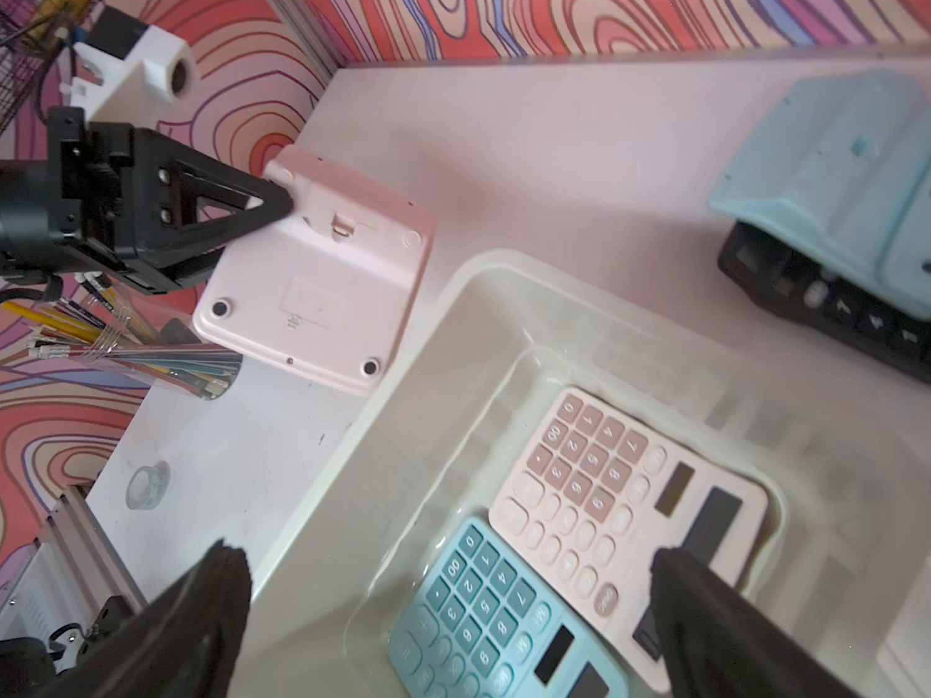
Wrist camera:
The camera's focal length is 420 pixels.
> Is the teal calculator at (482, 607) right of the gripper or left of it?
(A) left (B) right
(B) right
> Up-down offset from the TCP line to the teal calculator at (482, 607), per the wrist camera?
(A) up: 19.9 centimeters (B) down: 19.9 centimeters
(B) down: 19.9 centimeters
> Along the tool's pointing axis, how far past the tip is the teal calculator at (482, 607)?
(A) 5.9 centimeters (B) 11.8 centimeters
(B) 11.8 centimeters
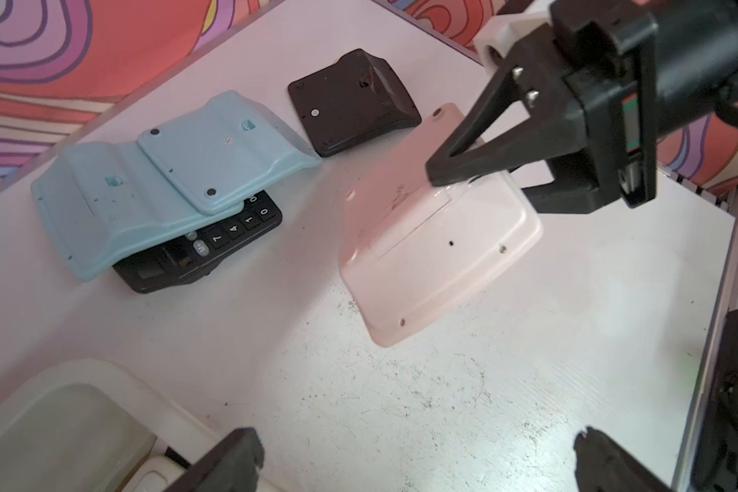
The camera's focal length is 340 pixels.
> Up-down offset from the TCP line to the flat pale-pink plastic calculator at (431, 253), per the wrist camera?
Up: 0.7 centimeters.
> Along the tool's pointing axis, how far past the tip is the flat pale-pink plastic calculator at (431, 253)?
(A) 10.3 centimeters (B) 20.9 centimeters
(A) 10.3 centimeters
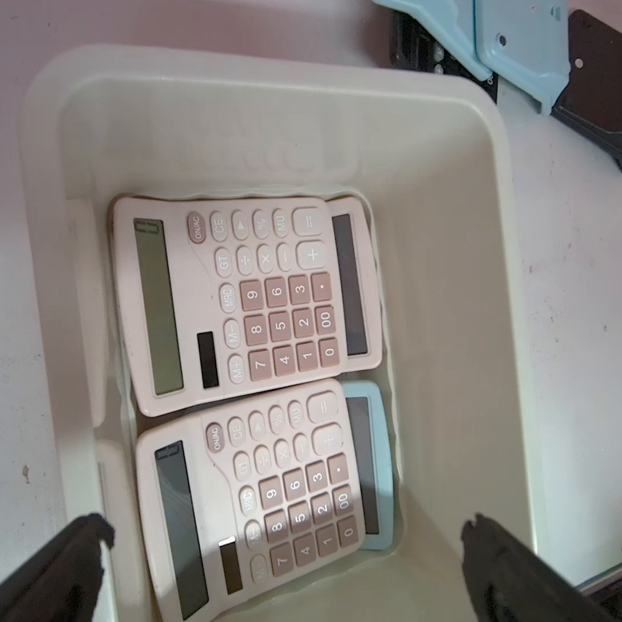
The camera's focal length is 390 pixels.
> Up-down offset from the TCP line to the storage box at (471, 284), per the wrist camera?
Up: 1.2 centimeters.
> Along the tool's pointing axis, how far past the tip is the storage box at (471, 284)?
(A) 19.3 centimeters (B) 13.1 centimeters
(B) 13.1 centimeters
